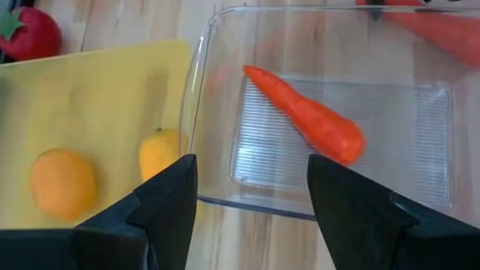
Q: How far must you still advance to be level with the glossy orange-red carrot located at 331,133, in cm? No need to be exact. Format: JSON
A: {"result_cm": 14}
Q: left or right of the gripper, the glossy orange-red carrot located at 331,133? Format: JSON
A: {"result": "right"}
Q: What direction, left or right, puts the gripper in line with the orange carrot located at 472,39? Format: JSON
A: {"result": "right"}
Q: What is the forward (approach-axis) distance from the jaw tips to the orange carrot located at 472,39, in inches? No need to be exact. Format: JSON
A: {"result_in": 7}
